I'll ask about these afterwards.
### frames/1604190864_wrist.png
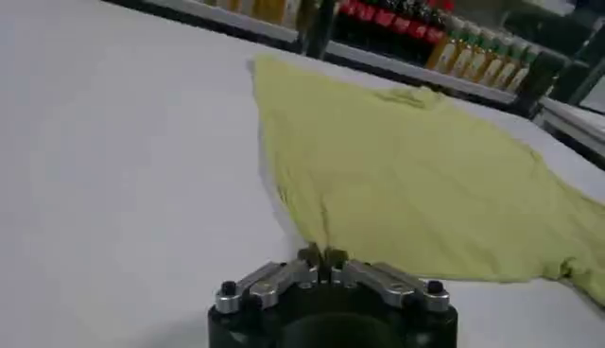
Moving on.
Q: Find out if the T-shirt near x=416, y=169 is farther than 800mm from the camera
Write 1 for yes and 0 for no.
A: 0
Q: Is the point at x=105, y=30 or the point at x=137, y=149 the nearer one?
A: point at x=137, y=149
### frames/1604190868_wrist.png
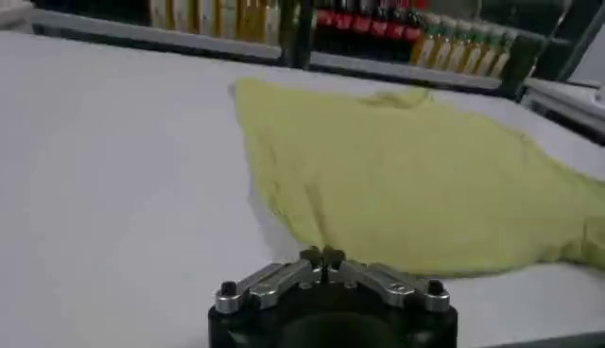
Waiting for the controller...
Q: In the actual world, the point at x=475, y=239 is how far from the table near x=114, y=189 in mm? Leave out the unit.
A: 333
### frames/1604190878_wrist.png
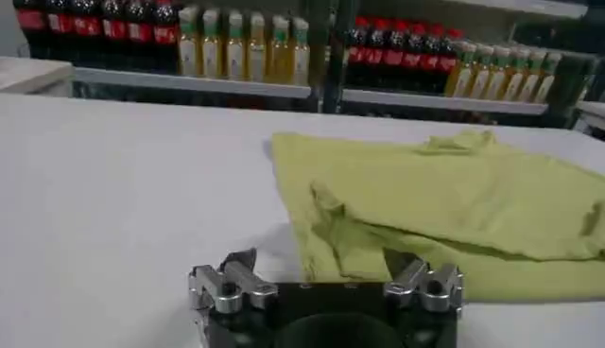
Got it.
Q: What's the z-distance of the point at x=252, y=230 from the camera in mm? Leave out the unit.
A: 279
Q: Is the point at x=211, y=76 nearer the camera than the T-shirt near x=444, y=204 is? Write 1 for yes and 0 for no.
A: 0
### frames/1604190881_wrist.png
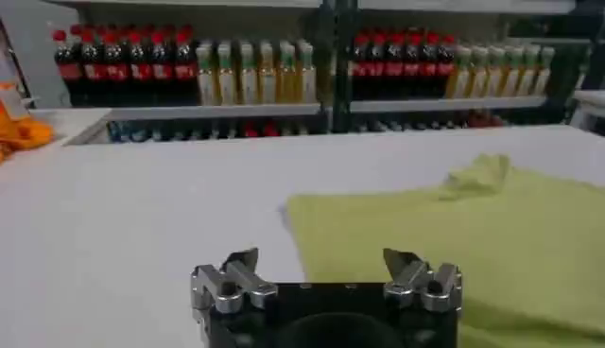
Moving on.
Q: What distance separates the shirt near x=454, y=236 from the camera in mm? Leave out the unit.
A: 384
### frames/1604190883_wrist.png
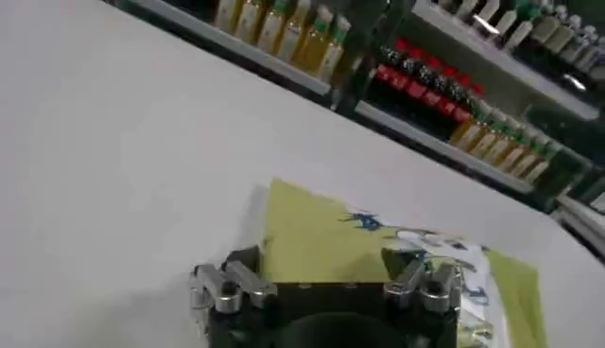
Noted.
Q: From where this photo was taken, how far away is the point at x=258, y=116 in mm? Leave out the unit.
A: 428
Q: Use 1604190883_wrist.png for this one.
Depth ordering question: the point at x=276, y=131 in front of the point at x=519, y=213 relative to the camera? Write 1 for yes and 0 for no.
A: 1
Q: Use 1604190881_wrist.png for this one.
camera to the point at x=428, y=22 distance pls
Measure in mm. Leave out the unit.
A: 1412
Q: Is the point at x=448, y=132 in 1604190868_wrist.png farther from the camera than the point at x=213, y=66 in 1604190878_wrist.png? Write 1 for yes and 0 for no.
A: 0
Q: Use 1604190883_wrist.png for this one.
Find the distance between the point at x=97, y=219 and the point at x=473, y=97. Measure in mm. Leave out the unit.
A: 1252
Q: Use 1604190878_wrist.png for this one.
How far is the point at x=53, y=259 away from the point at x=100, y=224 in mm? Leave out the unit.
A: 43
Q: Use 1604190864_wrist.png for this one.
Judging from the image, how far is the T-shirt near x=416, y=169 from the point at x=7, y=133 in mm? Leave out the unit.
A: 393
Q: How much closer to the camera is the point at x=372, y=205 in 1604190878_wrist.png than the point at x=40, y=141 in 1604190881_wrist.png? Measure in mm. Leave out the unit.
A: 268
